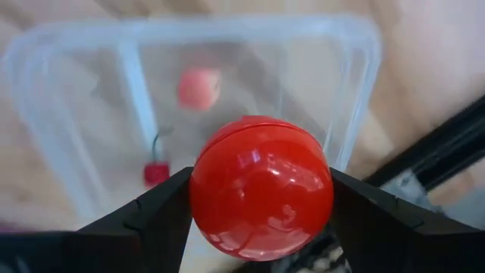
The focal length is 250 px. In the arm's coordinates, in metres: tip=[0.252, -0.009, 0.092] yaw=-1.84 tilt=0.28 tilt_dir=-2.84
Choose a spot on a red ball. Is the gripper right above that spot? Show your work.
Red ball: at (260, 186)
Going straight down, the gripper lands at: (266, 179)
Gap right in the image ≈ -0.009 m
Gap up in the image ≈ 0.020 m (measured in the arm's xy plane; from this camera angle, the point appears below the landing spot)
Image right, in the arm's axes = (cos(yaw), sin(yaw)) = (cos(-1.84), sin(-1.84)) = (-0.266, -0.964)
Image up, in the arm's axes = (-sin(yaw), cos(yaw)) = (0.964, -0.266)
Move = gap right * image right + gap up * image up = -0.009 * (-0.266, -0.964) + 0.020 * (0.964, -0.266) = (0.022, 0.003) m
Goal = tip + move = (0.252, -0.009) + (0.022, 0.003) = (0.274, -0.006) m
Distance to move = sqrt(0.022^2 + 0.003^2) = 0.022 m
Lined up (within 0.02 m)? 0.022 >= 0.02, so no
